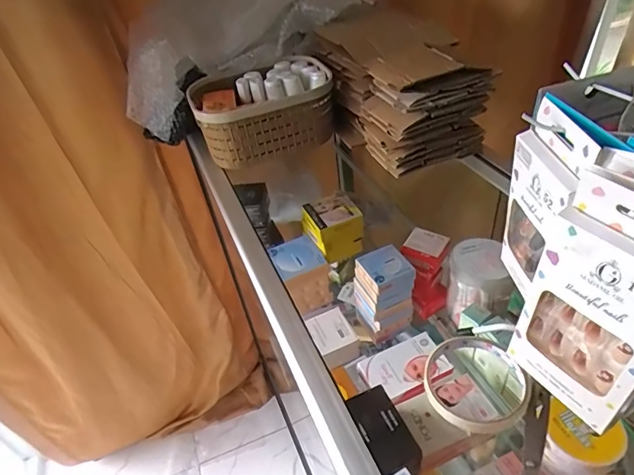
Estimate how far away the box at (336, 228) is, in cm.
82.3
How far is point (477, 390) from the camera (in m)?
0.372
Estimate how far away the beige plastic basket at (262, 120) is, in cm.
69.6
